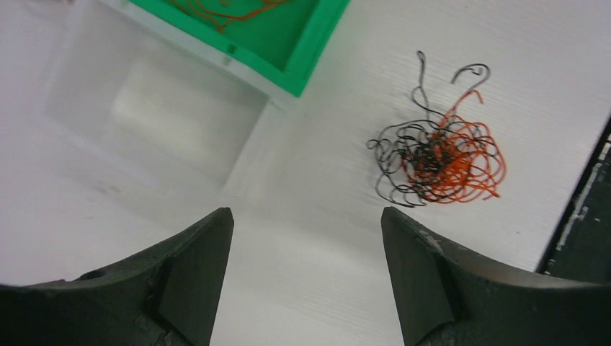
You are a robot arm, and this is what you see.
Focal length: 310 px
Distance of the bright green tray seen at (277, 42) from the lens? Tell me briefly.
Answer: It's roughly 12.0 inches from the lens.
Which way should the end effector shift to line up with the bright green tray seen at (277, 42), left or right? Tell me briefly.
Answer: Left, that's it.
